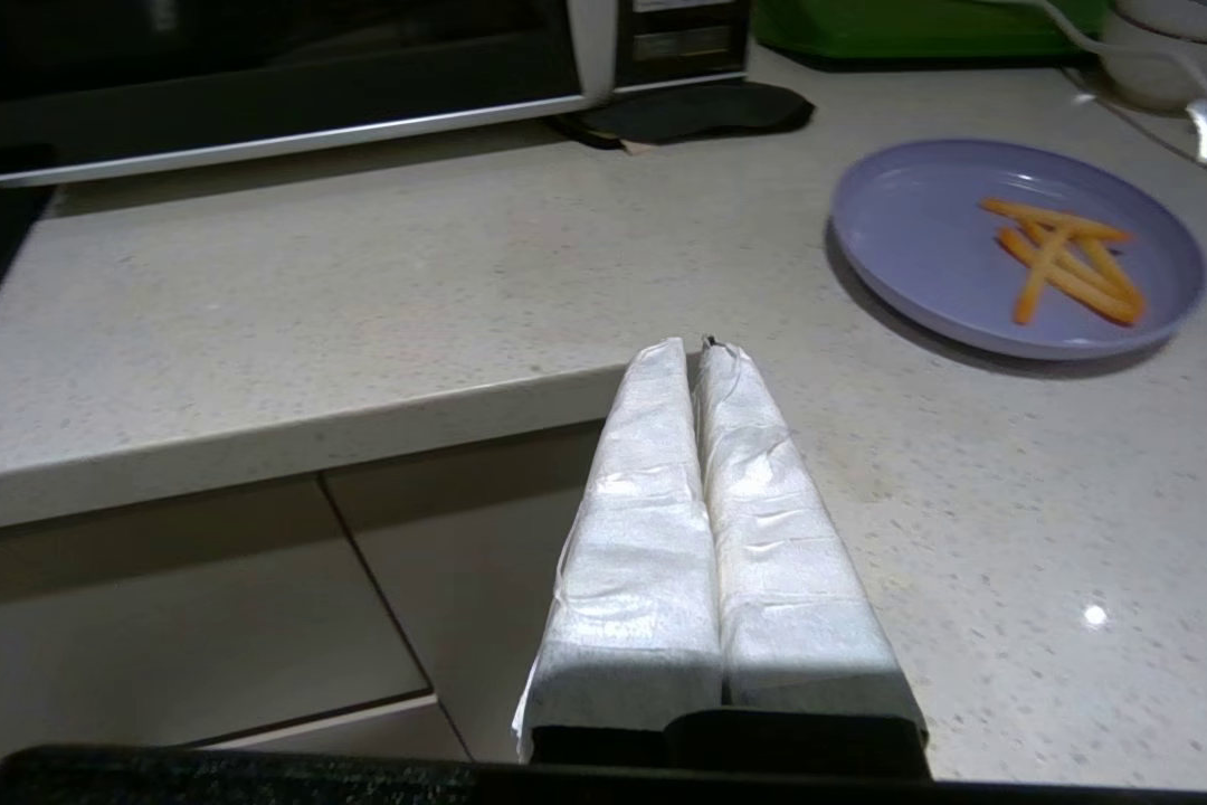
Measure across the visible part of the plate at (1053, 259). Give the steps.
True size ≈ 19.2 cm
Endpoints: (832, 204), (1202, 297)
Size in pixels = √((1202 − 832)² + (297 − 204)²) = 382 px
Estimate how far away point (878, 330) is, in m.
0.367
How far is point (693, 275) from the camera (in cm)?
39.9
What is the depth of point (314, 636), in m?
0.479
